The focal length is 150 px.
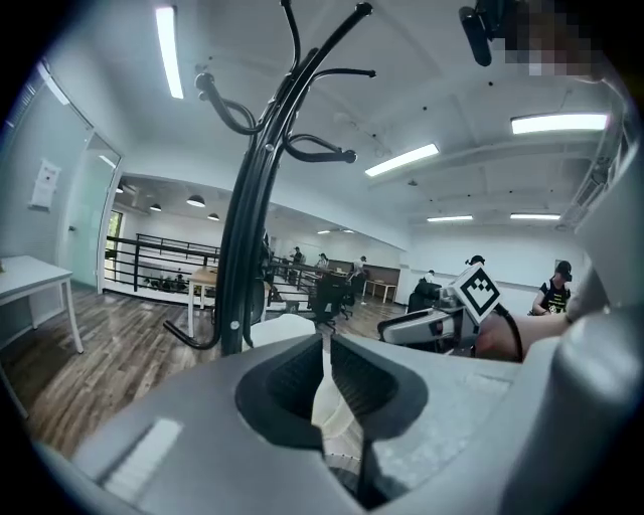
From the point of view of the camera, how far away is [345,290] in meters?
2.234

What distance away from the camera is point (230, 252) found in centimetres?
18.0

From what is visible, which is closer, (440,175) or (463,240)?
(440,175)

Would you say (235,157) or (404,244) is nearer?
(235,157)

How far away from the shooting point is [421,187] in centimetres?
309.0

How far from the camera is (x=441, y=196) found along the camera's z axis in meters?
3.112

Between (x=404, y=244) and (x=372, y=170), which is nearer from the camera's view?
(x=372, y=170)

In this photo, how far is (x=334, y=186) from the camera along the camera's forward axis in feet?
11.059

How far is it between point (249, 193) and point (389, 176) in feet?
12.628

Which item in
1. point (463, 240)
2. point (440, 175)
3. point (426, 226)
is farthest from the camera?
point (426, 226)

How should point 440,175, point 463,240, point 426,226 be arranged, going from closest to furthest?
point 440,175
point 463,240
point 426,226

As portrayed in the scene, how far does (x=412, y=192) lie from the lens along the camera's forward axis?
3.407 meters

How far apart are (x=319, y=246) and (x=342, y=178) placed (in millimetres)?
2959

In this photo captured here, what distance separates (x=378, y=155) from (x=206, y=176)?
325.4 centimetres

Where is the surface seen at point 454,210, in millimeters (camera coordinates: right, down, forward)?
(3704, -1396, 3400)

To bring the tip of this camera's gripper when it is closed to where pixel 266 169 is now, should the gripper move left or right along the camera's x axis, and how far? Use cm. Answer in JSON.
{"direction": "left", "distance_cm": 8.8}

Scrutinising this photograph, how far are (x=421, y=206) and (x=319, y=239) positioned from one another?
373.5 cm

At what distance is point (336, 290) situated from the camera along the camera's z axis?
2.177 meters

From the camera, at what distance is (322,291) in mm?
2207

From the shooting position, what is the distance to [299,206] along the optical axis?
9.699ft

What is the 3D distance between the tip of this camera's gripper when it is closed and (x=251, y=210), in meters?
0.172

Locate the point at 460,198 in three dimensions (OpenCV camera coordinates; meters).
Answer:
(3.405, -1.528, 2.860)

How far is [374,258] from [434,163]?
12.706 feet

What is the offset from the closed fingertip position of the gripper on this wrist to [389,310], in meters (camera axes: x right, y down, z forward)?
(2.064, 1.527, 4.275)

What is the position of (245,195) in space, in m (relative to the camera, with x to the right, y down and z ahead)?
(-0.105, -0.087, 0.182)

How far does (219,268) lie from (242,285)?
42 mm

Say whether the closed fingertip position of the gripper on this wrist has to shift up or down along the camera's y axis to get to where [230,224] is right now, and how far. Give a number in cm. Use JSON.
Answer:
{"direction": "up", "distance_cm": 10.1}
